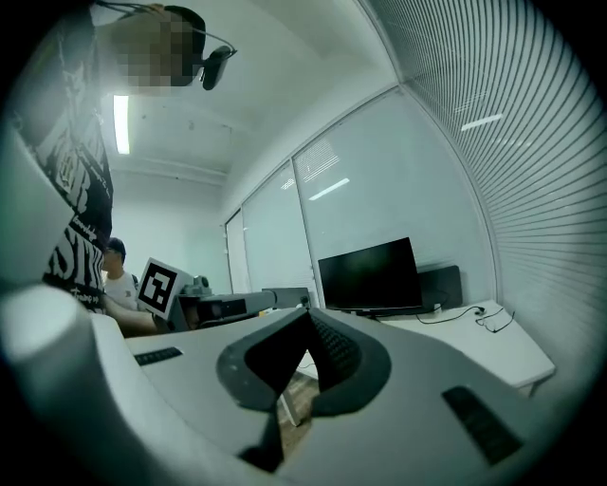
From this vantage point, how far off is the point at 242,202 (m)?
About 2.224 meters.
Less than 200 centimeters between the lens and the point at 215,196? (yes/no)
No.
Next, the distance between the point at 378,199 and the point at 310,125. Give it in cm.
About 110.4 centimeters.
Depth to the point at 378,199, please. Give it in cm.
About 89.4 centimeters.
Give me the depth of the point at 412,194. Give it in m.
About 0.750 meters.
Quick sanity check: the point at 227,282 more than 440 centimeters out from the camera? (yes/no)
No.
